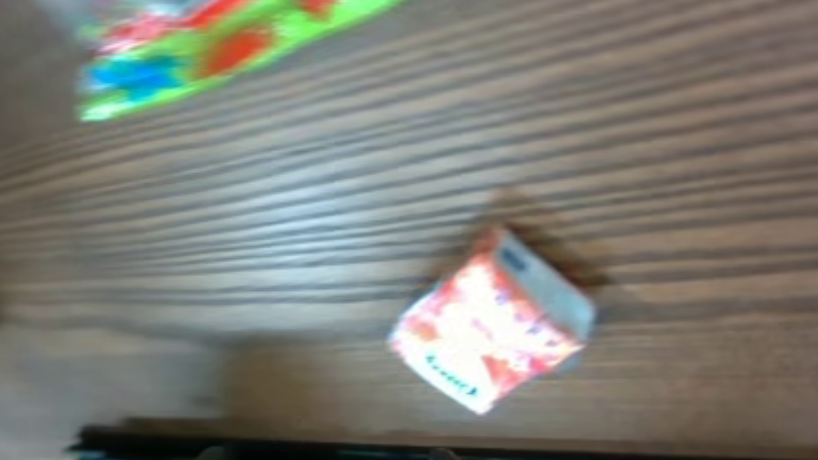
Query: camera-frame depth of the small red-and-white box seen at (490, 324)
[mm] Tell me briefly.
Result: Around 252 millimeters.
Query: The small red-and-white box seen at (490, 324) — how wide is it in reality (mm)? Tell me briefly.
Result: 73 millimeters
